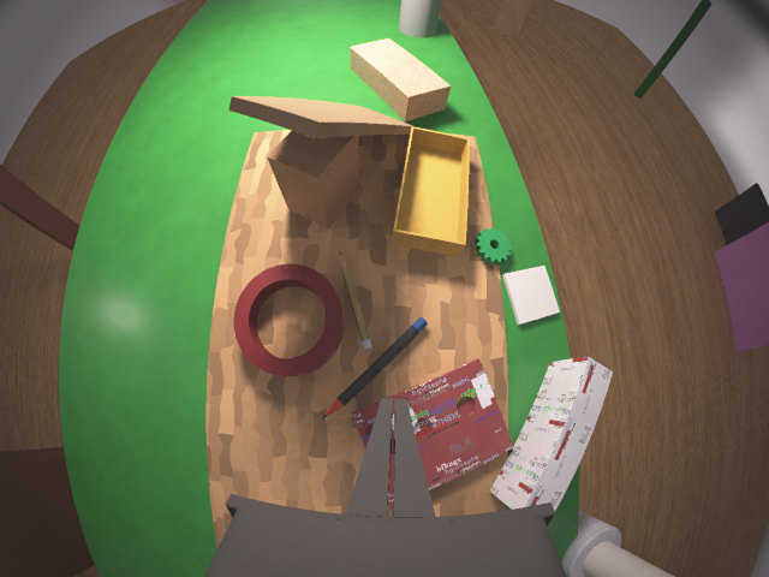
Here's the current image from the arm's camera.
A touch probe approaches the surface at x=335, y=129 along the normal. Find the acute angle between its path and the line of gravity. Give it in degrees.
~90°
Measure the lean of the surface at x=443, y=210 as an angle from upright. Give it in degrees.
~90°
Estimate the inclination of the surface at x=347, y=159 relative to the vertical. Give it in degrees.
~0°
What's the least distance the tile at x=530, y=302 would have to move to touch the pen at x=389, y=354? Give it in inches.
~4 in
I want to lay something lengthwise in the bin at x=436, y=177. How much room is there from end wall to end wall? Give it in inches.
~6 in
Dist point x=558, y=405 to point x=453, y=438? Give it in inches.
~4 in
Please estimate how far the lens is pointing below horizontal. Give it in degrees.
~73°
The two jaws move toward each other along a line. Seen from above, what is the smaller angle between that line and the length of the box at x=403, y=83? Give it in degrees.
~57°
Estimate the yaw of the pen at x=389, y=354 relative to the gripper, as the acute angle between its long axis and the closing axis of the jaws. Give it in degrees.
~46°
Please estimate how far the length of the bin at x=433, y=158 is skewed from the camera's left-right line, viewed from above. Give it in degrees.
~81°
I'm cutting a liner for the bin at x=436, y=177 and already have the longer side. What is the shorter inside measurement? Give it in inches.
~3 in
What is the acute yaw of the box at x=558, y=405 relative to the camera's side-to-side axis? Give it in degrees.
~61°
